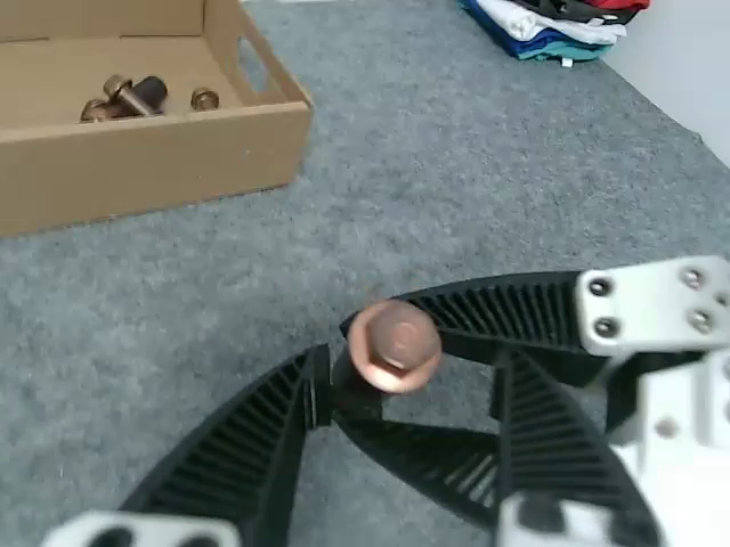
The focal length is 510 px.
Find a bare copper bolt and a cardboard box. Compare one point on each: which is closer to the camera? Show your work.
Bare copper bolt: at (203, 99), depth ≈ 37.0 cm
Cardboard box: at (70, 171), depth ≈ 26.8 cm
Depths: 26.8 < 37.0
Answer: cardboard box
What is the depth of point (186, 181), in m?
0.314
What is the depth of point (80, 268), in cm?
28.5
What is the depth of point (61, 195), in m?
0.278
